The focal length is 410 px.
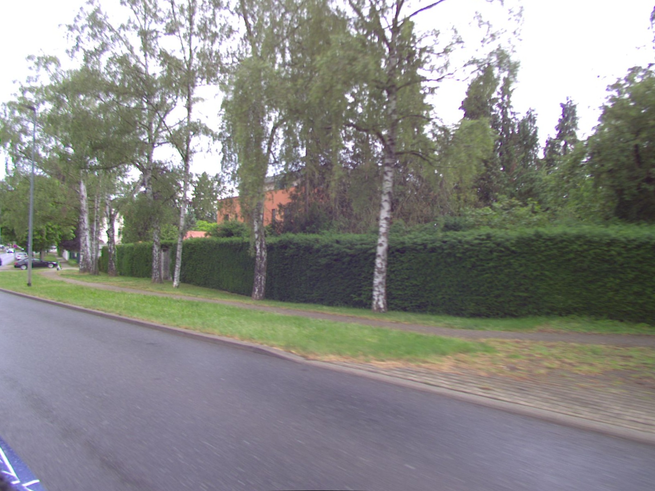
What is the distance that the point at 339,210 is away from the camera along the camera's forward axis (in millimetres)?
22450

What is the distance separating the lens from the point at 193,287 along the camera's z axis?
23780 millimetres

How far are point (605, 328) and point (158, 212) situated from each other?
64.3ft

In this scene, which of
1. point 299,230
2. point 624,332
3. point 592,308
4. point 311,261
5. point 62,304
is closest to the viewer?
point 624,332

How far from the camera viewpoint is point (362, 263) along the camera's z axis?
15148 millimetres

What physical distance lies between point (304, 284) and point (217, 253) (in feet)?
21.9

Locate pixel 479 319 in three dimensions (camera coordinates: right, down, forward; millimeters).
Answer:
(4478, 2110, 12084)

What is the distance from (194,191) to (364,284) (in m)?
15.0

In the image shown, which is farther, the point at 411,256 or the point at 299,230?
the point at 299,230

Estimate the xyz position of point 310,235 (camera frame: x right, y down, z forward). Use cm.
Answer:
(-85, -49, 1994)

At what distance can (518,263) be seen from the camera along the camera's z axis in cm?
1175

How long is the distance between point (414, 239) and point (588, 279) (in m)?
5.59

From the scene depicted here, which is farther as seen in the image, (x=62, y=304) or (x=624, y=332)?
(x=62, y=304)

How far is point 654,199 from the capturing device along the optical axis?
13.7 meters

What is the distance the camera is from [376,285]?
1237cm

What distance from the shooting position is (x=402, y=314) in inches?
481

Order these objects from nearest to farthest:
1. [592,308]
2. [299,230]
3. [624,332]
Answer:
[624,332] → [592,308] → [299,230]

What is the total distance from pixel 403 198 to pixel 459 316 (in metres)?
11.2

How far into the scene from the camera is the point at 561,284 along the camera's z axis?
1125 cm

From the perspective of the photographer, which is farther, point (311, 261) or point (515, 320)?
point (311, 261)

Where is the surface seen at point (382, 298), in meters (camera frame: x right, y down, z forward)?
(1.65, 1.54, 12.37)

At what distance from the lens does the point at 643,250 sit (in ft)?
33.1

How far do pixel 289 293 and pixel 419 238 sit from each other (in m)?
6.32
